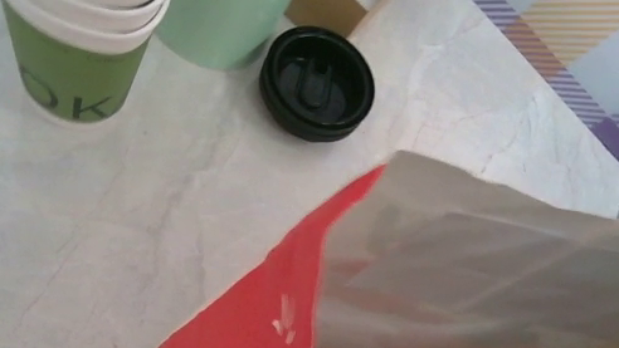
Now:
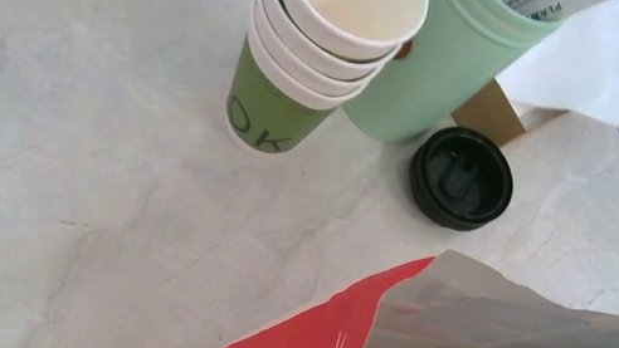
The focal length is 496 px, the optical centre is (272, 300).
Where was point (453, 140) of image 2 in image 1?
[295, 43]
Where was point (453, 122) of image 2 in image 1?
[289, 23]
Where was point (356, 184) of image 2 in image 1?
[209, 125]
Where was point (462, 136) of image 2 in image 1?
[302, 36]
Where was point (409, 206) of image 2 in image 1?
[274, 131]
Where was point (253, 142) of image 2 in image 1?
[70, 115]
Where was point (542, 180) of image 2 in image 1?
[401, 59]
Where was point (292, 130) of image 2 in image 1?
[107, 86]
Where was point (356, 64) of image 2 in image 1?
out of view
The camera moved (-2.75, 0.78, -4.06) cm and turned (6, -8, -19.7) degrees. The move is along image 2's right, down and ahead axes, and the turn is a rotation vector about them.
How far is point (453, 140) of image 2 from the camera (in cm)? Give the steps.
Match in image 1: (295, 43)
Lens distortion: small
Corrected for the turn = (295, 43) rotated by (-6, 8, 19.7) degrees = (437, 132)
Parallax in x = 437 - 453 = -16 px
Pixels from centre = 437 - 272 = 165 px
Depth = (focal length × move right - pixels from centre × move ahead) / parallax = (496 × (-2.75) - 165 × (-4.06)) / (-16) = (-1364 - (-669.9)) / (-16) = -694.1 / (-16) = 43.4 cm
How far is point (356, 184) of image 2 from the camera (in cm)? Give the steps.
Match in image 1: (209, 125)
Lens distortion: small
Corrected for the turn = (209, 125) rotated by (-6, 8, 19.7) degrees = (330, 182)
Parallax in x = 330 - 356 = -26 px
Pixels from centre = 330 - 272 = 58 px
Depth = (focal length × move right - pixels from centre × move ahead) / parallax = (496 × (-2.75) - 58 × (-4.06)) / (-26) = (-1364 - (-235.48)) / (-26) = -1128.52 / (-26) = 43.4 cm
